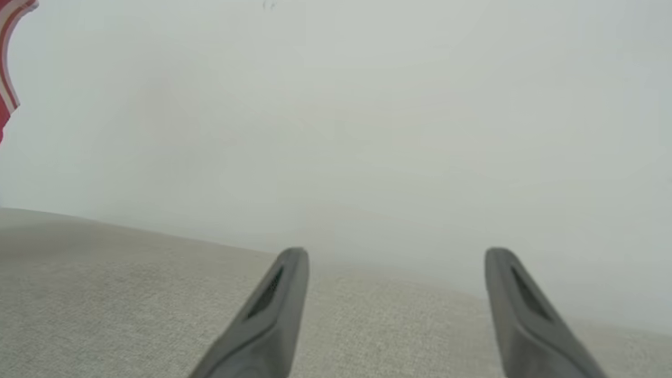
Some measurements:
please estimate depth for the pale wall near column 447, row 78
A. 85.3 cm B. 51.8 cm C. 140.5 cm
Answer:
B. 51.8 cm
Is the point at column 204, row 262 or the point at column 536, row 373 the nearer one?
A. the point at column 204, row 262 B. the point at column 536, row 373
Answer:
B. the point at column 536, row 373
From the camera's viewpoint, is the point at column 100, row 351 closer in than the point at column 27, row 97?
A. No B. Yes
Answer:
B. Yes
